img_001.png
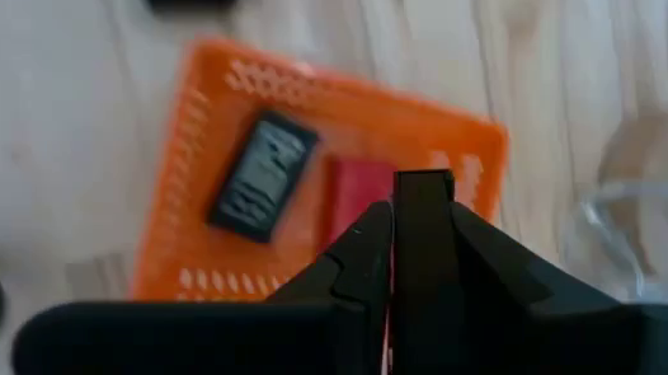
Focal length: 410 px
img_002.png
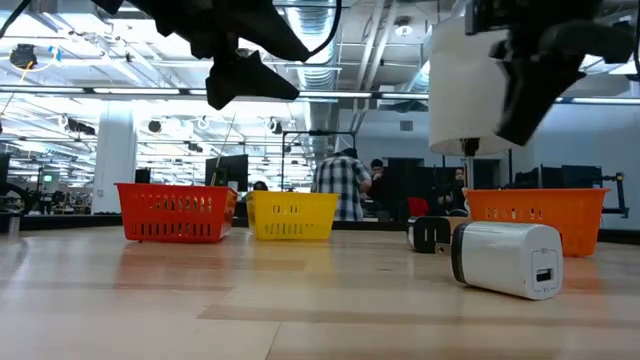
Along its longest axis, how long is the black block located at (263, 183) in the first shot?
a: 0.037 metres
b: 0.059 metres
b
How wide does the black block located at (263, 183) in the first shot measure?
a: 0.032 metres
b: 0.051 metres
a
